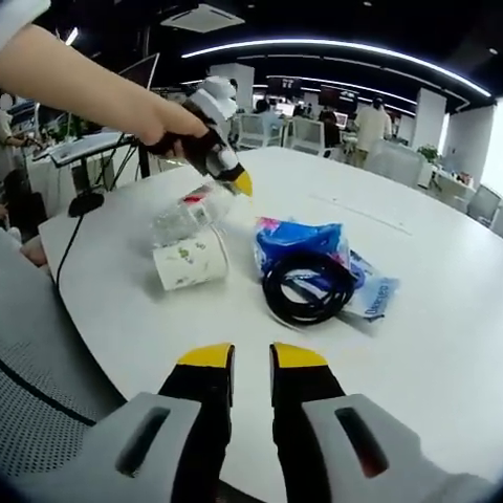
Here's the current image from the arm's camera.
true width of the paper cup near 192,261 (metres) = 0.054
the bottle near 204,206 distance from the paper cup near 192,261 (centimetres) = 9.8
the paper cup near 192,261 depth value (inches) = 9.7
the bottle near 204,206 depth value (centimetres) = 31.1
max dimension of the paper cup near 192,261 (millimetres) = 81
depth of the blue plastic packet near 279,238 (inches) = 12.4
